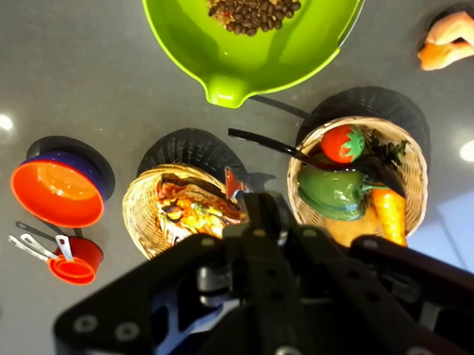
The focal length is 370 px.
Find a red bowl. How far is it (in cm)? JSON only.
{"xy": [56, 193], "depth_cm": 59.5}
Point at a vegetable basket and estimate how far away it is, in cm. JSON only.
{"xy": [391, 133], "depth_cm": 40.7}
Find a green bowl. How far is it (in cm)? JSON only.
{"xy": [244, 65], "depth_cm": 39.6}
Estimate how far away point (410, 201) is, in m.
0.455
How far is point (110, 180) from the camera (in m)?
0.584
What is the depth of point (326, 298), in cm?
10.1
